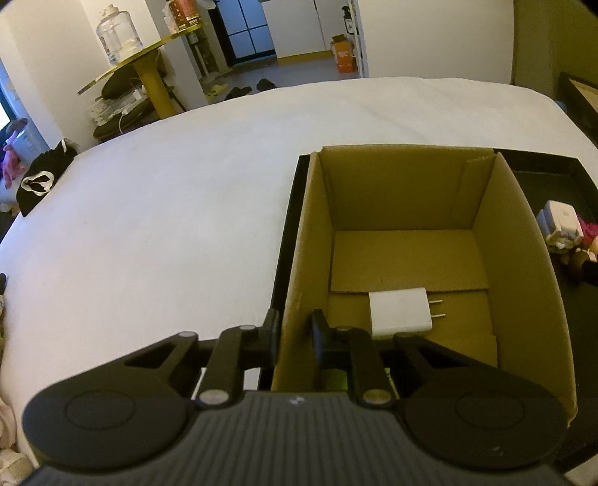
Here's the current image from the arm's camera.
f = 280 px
Operator: how far apart pixel (506, 199) and the white plug adapter at pixel (401, 312)
Robot: ~11.6 centimetres.
Operator: Does the photo show a gold table?
Robot: Yes.
Operator: Point to a white sheet, then give the depth in centimetres.
Robot: (168, 224), 35.7 centimetres
Operator: Point to the open cardboard box.
Robot: (403, 194)
